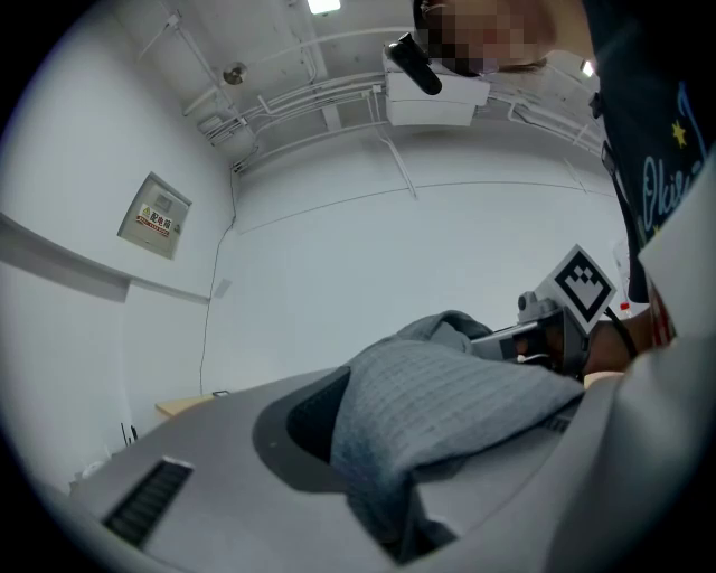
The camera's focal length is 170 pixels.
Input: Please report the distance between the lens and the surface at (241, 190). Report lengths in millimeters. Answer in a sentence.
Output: Seen from the camera, the surface at (241, 190) lies at a depth of 1611 mm.
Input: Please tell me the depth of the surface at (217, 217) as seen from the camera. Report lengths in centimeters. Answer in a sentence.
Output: Along the camera's viewing axis, the surface at (217, 217) is 128.9 cm out.
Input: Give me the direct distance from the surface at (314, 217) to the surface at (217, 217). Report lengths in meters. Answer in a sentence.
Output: The segment joining the surface at (314, 217) and the surface at (217, 217) has a length of 1.007 m.
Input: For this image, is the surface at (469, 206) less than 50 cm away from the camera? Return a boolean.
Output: False
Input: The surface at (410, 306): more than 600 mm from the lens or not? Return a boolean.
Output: True
